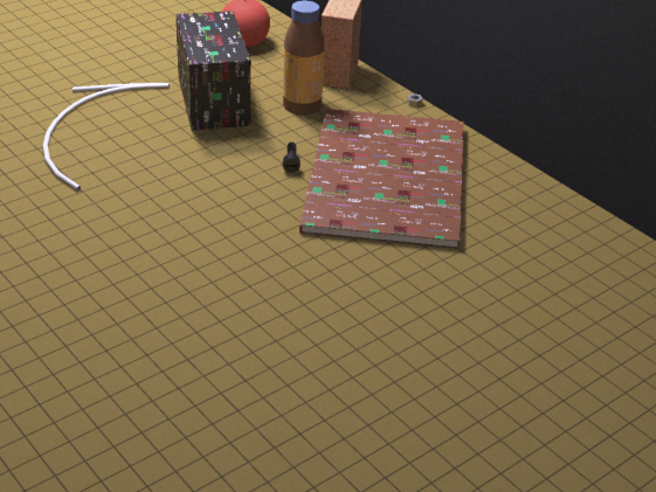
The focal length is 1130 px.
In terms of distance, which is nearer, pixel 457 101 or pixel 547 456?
pixel 547 456

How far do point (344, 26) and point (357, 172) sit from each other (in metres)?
0.212

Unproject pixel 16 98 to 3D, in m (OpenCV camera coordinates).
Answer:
(-0.359, -0.170, 1.298)

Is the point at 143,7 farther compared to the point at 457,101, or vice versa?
the point at 457,101

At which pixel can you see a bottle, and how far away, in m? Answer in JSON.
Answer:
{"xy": [303, 61], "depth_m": 1.254}

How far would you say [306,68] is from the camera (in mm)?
1260

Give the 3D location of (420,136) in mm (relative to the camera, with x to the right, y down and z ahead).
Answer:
(103, -122, 1249)

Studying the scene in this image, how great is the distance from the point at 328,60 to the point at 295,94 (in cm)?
7.8

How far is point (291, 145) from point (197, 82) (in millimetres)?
124

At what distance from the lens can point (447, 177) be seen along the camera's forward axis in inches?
46.66

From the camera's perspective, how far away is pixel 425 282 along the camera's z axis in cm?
105.8

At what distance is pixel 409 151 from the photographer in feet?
4.012

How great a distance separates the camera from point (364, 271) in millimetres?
1067

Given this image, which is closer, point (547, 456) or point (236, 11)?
point (547, 456)

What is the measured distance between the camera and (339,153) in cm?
121.3

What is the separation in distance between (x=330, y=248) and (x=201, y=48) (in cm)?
29.8

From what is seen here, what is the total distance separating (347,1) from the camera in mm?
1330

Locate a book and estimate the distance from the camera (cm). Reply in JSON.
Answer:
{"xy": [386, 179], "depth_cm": 117.7}

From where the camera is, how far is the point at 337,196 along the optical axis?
1.147 m

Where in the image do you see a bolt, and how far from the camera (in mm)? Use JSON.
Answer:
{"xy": [291, 159], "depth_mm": 1187}
